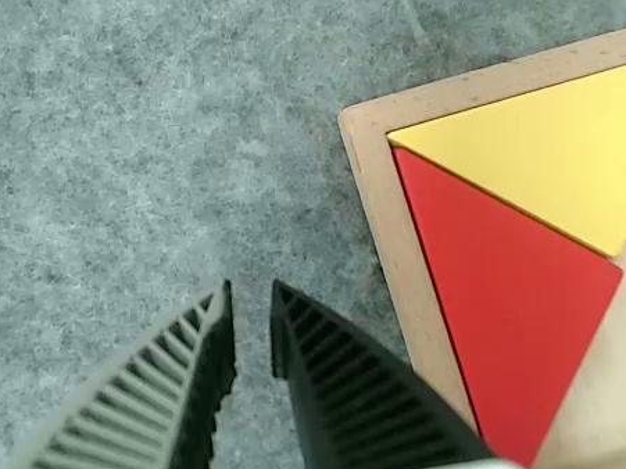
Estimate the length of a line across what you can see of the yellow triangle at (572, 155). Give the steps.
Actual size ≈ 4.6 cm
Edges: (553, 87), (599, 249)
Size in the image = √((599 - 553)² + (249 - 87)²) = 168 px
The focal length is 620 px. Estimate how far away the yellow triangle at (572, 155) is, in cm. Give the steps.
Distance = focal length × actual size / size in the image = 620 × 4.6 / 168 = 17.0 cm
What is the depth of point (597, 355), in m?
0.169
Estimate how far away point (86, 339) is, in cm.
16.8
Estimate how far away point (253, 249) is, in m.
0.171
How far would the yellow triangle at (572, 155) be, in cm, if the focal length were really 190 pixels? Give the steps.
Distance = focal length × actual size / size in the image = 190 × 4.6 / 168 = 5.2 cm
